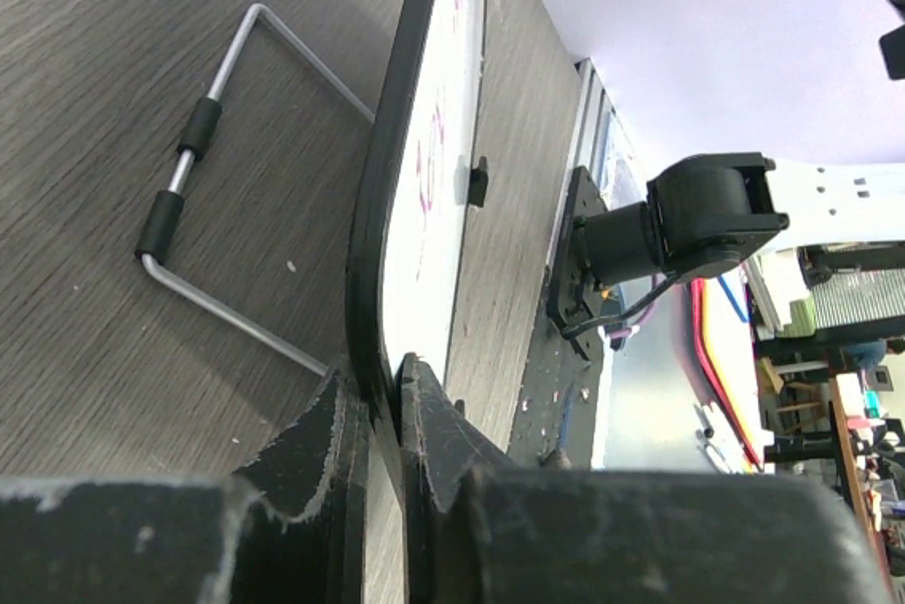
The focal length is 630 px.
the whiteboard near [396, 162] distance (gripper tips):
5.8 cm.
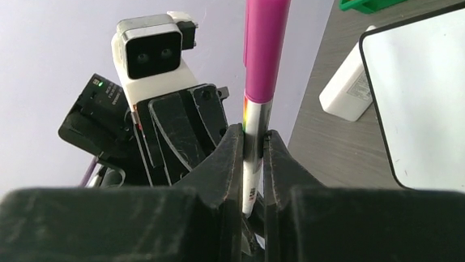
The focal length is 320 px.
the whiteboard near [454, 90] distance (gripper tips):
23.9 cm.
